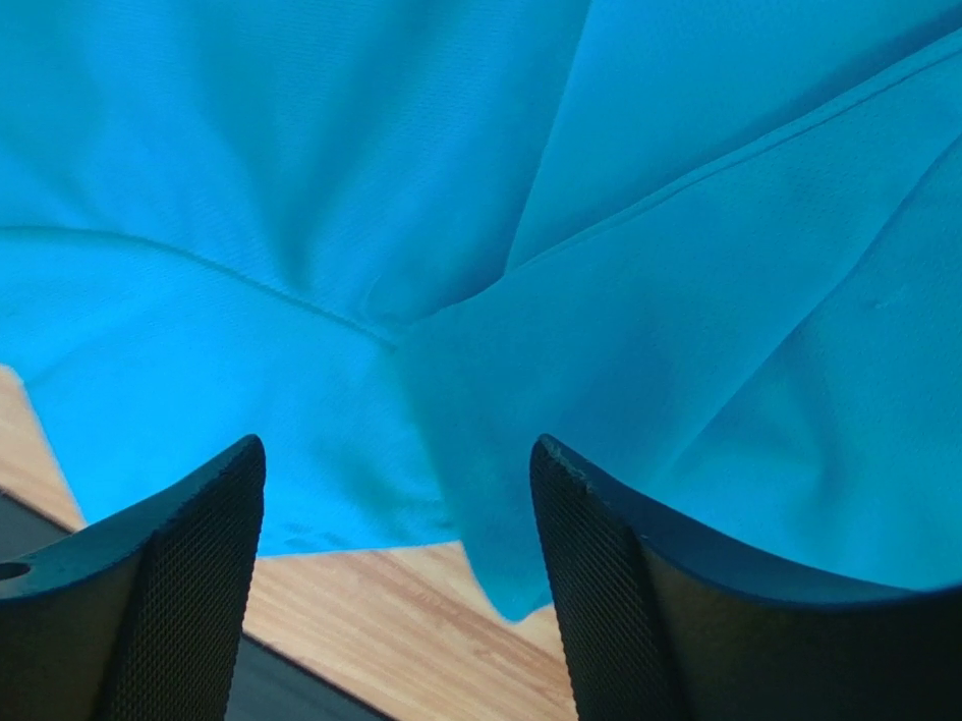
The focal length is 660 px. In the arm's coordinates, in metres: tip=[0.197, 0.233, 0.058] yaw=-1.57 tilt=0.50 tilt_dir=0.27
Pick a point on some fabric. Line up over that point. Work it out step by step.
Fabric: pixel (679, 306)
Spot straight below the gripper: (417, 389)
Error right in the image ~ 0.062 m
Error up in the image ~ 0.026 m
Image right, in the arm's axes = (cos(yaw), sin(yaw)) = (cos(-1.57), sin(-1.57)) = (0.001, -1.000)
Image up, in the arm's axes = (-sin(yaw), cos(yaw)) = (1.000, 0.001)
Move = error right * image right + error up * image up = 0.062 * (0.001, -1.000) + 0.026 * (1.000, 0.001) = (0.026, -0.062) m
New position = tip + move = (0.197, 0.233) + (0.026, -0.062) = (0.223, 0.171) m
Distance to move = sqrt(0.026**2 + (-0.062)**2) = 0.067 m
Lined up before moving (within 0.02 m)? 0.067 >= 0.02, so no
